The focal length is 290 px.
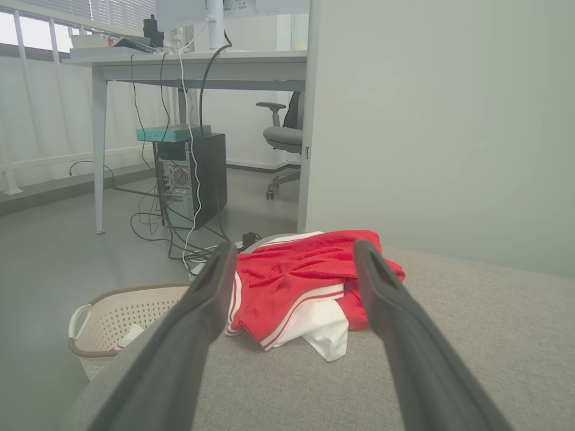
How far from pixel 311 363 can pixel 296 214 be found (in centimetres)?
167.2

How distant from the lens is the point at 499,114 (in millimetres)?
664

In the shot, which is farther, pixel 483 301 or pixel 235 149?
pixel 235 149

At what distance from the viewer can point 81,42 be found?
113.8 centimetres

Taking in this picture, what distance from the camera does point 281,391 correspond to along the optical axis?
0.834 ft

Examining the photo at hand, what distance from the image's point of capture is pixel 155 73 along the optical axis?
3.474 feet

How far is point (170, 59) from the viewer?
3.228ft

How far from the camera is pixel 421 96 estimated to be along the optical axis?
0.72 m

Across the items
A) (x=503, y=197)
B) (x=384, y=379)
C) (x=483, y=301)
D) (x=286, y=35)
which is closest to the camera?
(x=384, y=379)

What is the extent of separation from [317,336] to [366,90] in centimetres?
67.4

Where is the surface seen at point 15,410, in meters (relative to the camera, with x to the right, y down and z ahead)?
(-0.597, 0.428, 0.613)

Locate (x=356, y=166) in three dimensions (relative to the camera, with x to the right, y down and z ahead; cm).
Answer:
(19.4, -13.9, 83.6)

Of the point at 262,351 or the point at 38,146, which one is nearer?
the point at 262,351

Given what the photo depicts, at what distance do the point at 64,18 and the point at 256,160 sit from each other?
1831 mm

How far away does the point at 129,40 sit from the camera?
1085 mm

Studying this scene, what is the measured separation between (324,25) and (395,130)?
321 millimetres

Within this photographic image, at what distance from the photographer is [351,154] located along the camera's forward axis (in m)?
0.83

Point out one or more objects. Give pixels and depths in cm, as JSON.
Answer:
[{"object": "garment", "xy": [294, 281], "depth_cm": 32.8}, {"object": "basket", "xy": [114, 304], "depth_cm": 75.8}]
